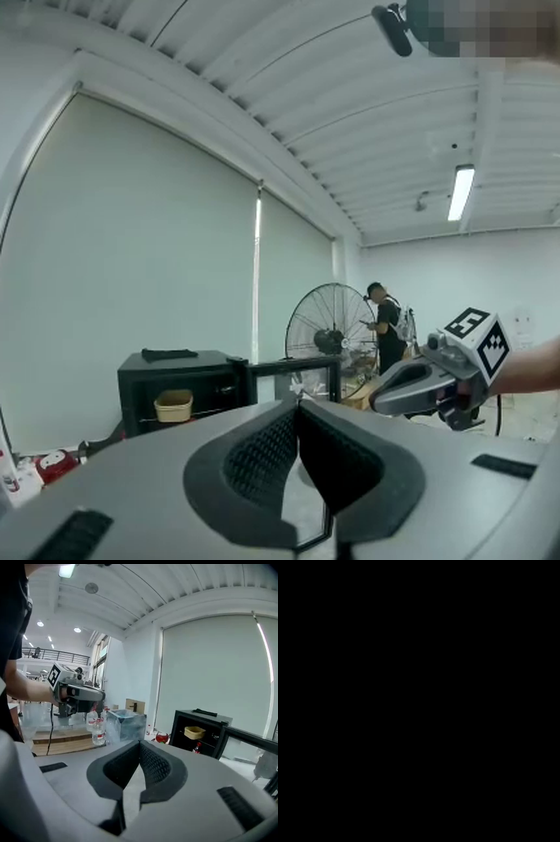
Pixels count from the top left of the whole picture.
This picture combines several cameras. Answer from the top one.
Give me the range from the camera to the person at (385, 326).
Answer: It's roughly 2.13 meters from the lens.
Which one is closer up, the spot at pixel (116, 319) or the spot at pixel (294, 157)?
Answer: Pretty sure it's the spot at pixel (116, 319).
ok so the spot at pixel (167, 219) and the spot at pixel (274, 339), which one is further away from the camera in this shot
Answer: The spot at pixel (274, 339) is the farther one.
Compute the depth of the spot at pixel (428, 155) in camera coordinates.
Answer: Around 1.82 meters.
So how far away from us is the spot at pixel (234, 253) in this picture?
Answer: It's about 1.81 meters away.
Distance from camera to the spot at pixel (258, 276): does it exceed 1 meter?
Answer: Yes.
